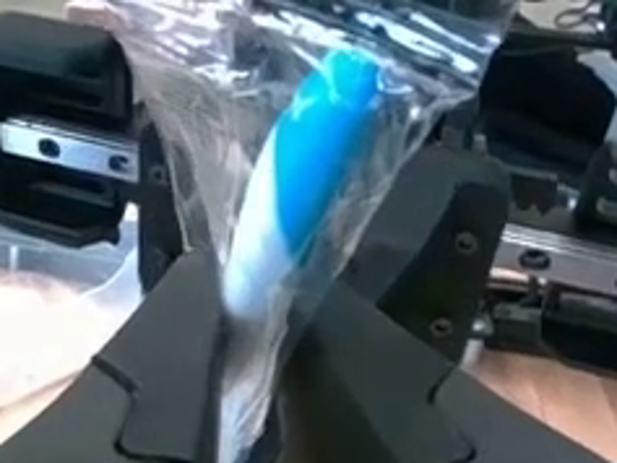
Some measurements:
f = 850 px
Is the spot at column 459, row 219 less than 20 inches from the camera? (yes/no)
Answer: yes
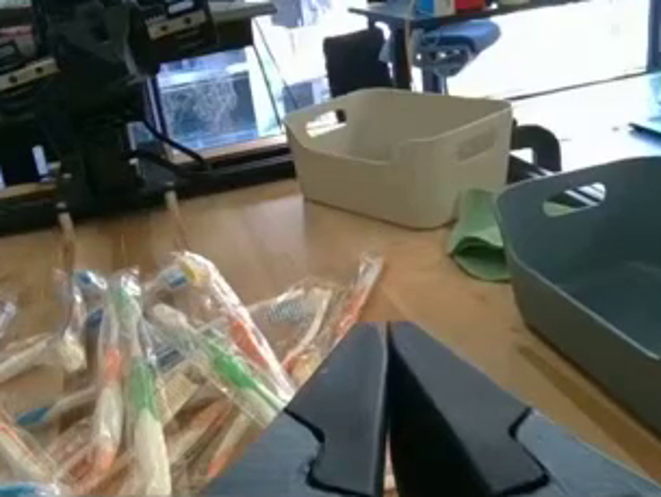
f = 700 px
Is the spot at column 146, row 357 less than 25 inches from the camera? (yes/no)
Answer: yes
